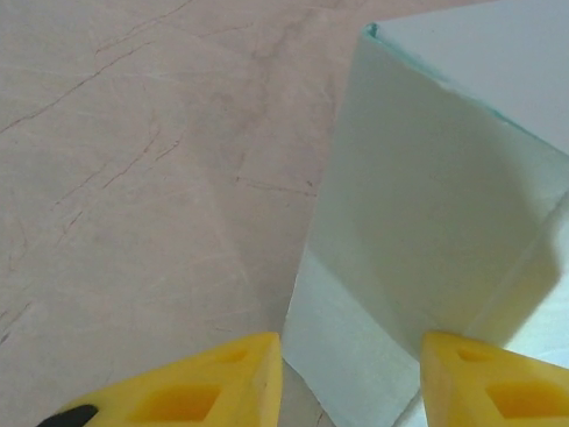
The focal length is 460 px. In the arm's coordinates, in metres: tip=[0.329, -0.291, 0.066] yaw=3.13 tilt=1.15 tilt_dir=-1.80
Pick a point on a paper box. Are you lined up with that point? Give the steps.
Paper box: at (448, 206)
Where the gripper would land, going straight down: (278, 403)
Error right in the picture ≈ -0.001 m
Error up in the picture ≈ 0.013 m
Picture right, in the arm's axes = (cos(yaw), sin(yaw)) = (cos(3.13), sin(3.13)) = (-1.000, 0.012)
Picture up, in the arm's axes = (-sin(yaw), cos(yaw)) = (-0.012, -1.000)
Move = error right × picture right + error up × picture up = -0.001 × (-1.000, 0.012) + 0.013 × (-0.012, -1.000) = (0.001, -0.013) m
Target = tip + move = (0.329, -0.291) + (0.001, -0.013) = (0.330, -0.304) m
Distance to move = √(0.001² + (-0.013)²) = 0.013 m
Lined up (within 0.02 m)? 0.013 < 0.02, so yes
